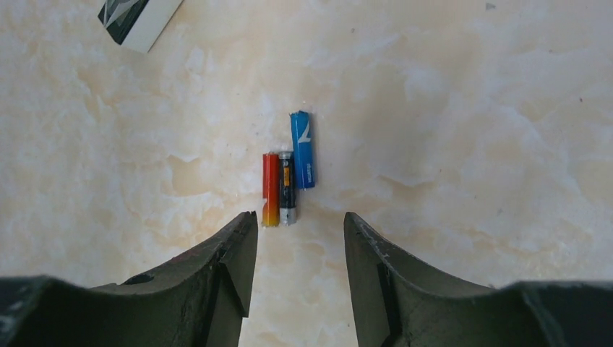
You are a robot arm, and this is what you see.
The surface at [549, 158] or the surface at [200, 321]: which one is nearer the camera?
=> the surface at [200, 321]
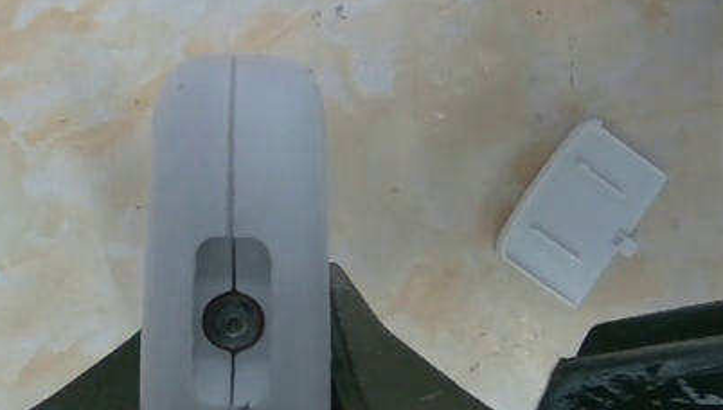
The surface at [678, 51] or the surface at [279, 351]: which one is nearer the camera?
=> the surface at [279, 351]
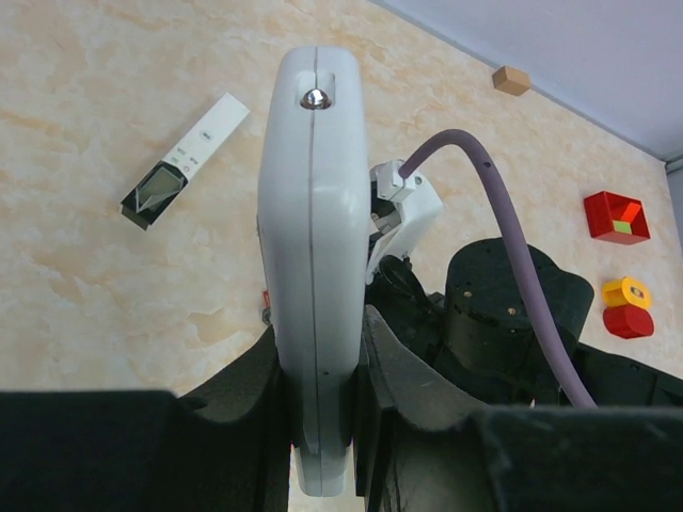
The surface at [346, 403] or the surface at [572, 95]: which one is nearer the camera?
=> the surface at [346, 403]
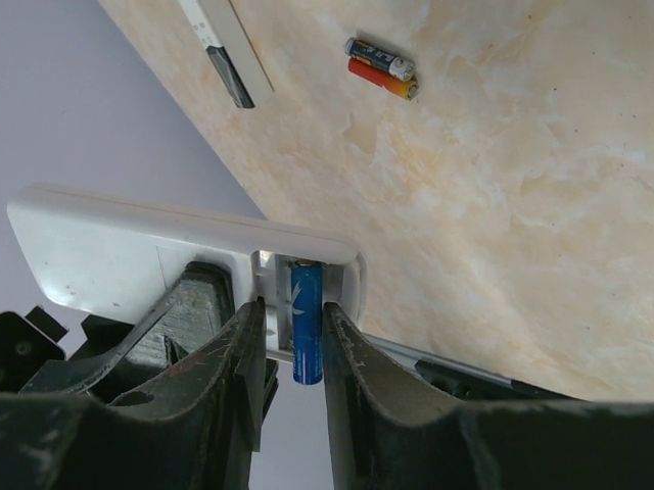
The surface at [185, 404] or the surface at [95, 263]: which one is nearer the camera?
=> the surface at [185, 404]
